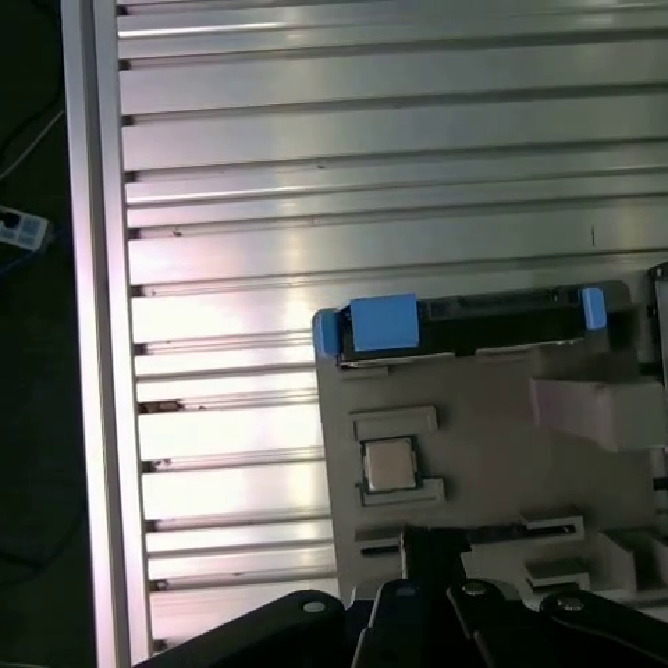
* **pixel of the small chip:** (388, 465)
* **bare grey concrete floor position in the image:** no bare grey concrete floor in this image
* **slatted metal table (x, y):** (372, 167)
